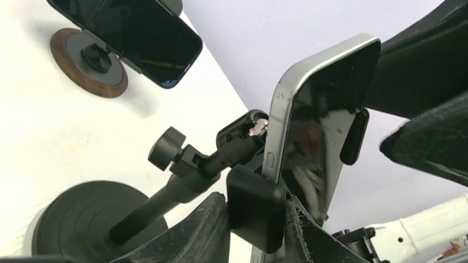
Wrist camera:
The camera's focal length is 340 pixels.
Question: To bring the phone at (105, 1) and the gripper together by moving only the gripper, which way should it go in the camera view: right or left?
Answer: left

Question: If I poke the low stand at (91, 65) on its right side, will it slide toward the centre of the photo?
Answer: no

